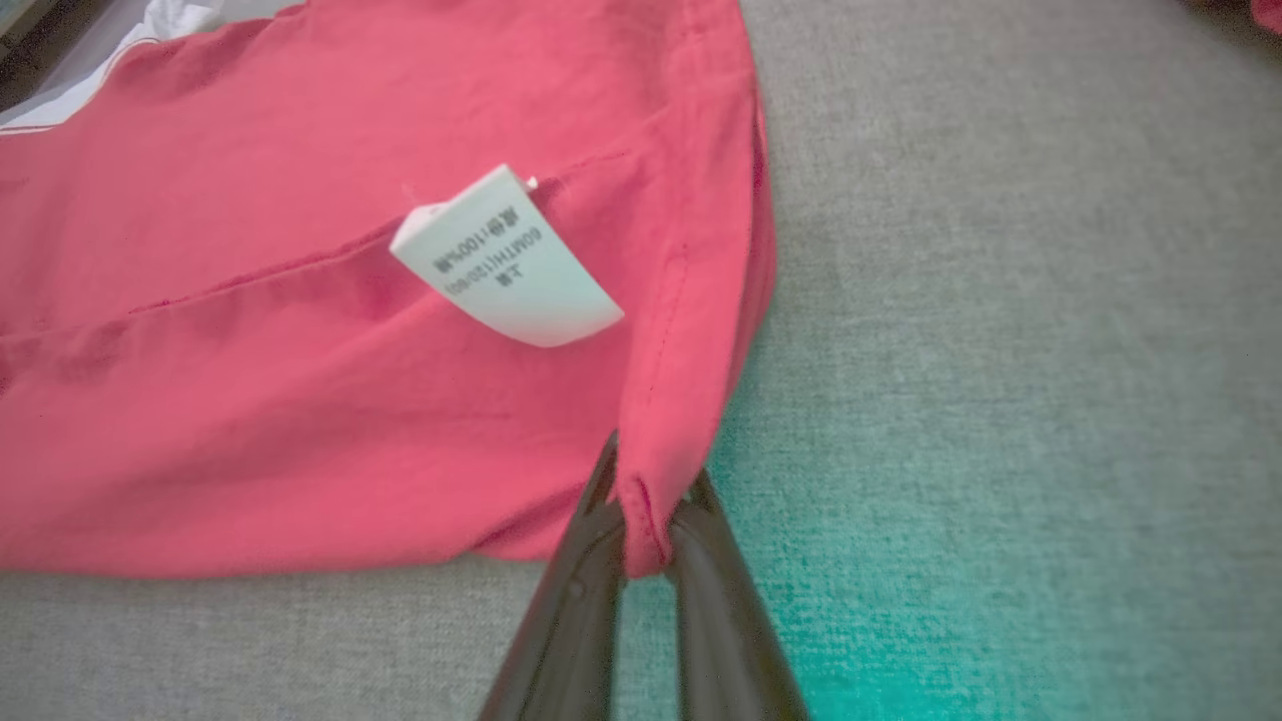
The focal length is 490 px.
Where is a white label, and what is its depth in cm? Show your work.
Pixel: (506, 259)
Edge pixels: (447, 202), (555, 346)
Span in pixels = √((555 − 447)² + (346 − 202)²) = 180 px
True span ≈ 3.5 cm
Depth = focal length × true span ÷ span in pixels = 490 × 3.5 ÷ 180 = 9.5 cm
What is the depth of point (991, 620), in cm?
8.4
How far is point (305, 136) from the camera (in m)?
0.166
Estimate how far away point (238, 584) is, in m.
0.116
